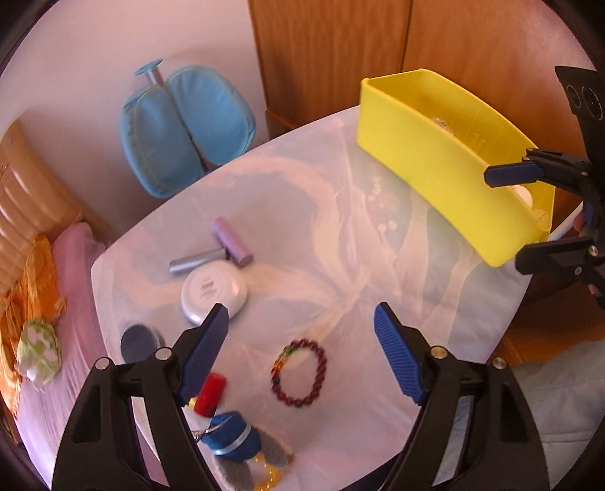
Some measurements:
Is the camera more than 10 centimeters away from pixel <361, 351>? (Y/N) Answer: Y
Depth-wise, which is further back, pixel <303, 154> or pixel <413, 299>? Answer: pixel <303, 154>
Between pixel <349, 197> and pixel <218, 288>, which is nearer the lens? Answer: pixel <218, 288>
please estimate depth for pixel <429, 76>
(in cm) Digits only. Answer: 31.6
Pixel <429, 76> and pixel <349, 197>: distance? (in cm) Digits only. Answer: 33.5
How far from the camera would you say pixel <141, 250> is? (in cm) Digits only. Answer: 30.4
